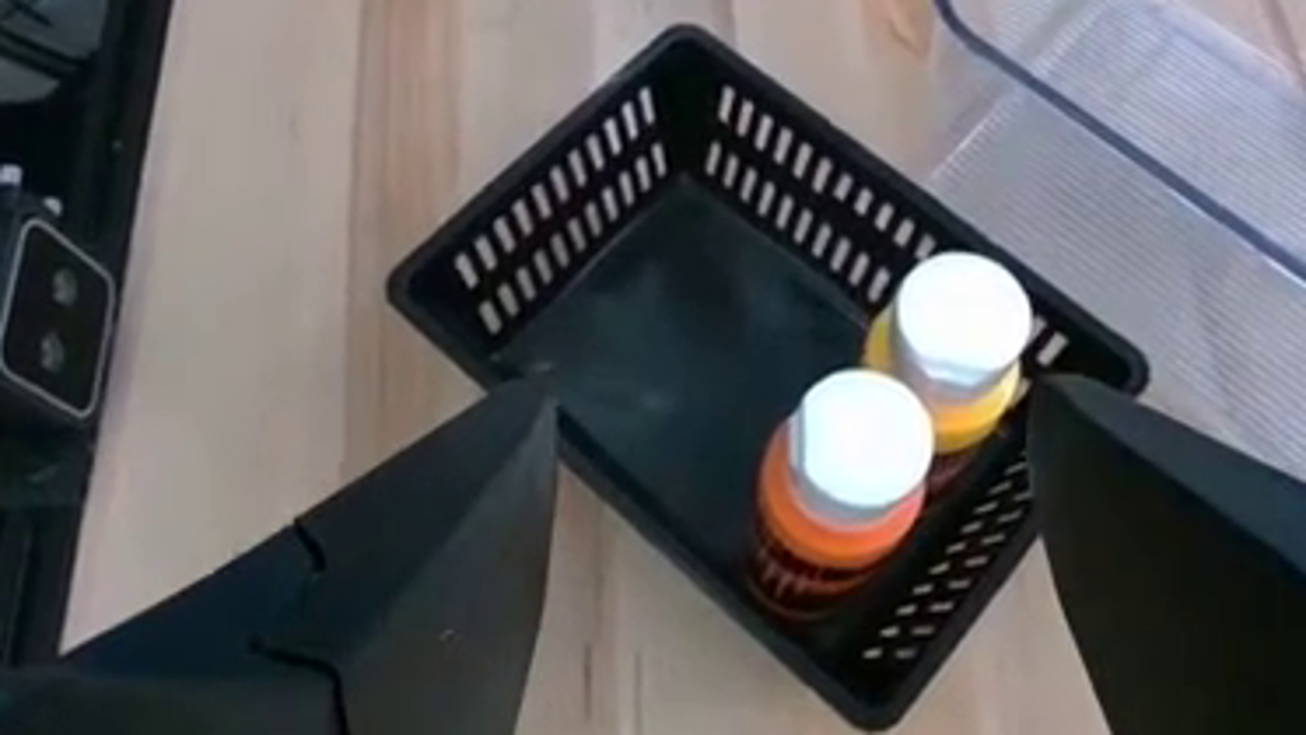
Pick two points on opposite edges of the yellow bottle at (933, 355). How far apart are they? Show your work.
Actual span ≈ 3.4 cm
Edges: (880, 319), (1010, 409)
Span in the image = √((1010 − 880)² + (409 − 319)²) = 158 px
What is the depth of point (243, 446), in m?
0.312
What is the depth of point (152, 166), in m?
0.350
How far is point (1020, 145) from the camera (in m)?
0.364
